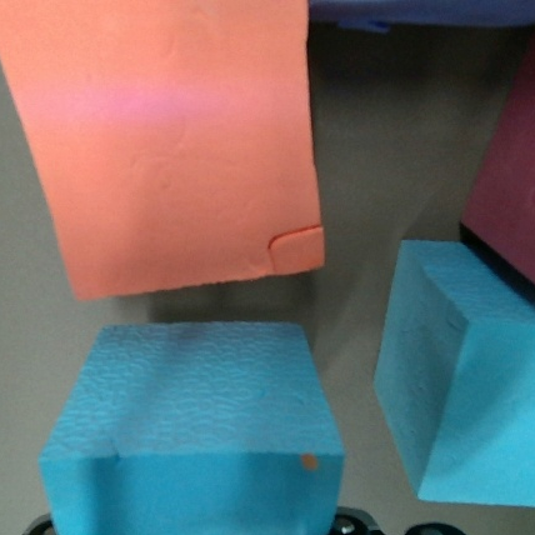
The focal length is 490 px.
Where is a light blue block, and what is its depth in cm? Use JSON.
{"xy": [183, 490], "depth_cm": 9.5}
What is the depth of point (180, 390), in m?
0.110
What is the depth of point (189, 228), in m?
0.104
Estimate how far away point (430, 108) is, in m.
0.149
